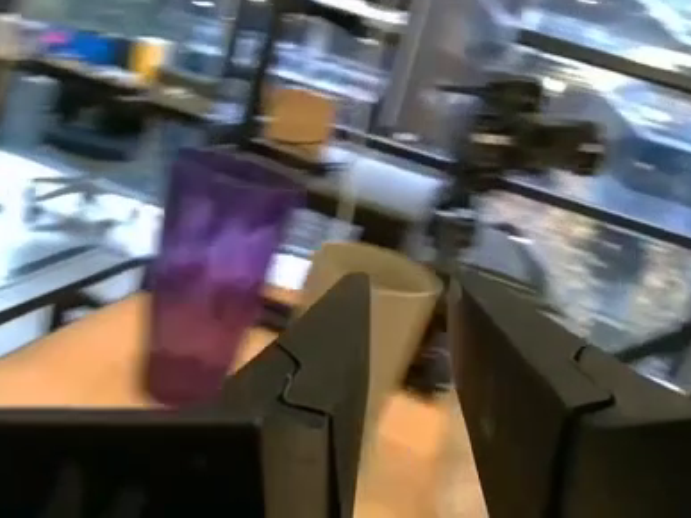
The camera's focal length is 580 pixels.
(1) The tumbler within 0.5 metres of the fingers' ends? (yes/no)
Solution: yes
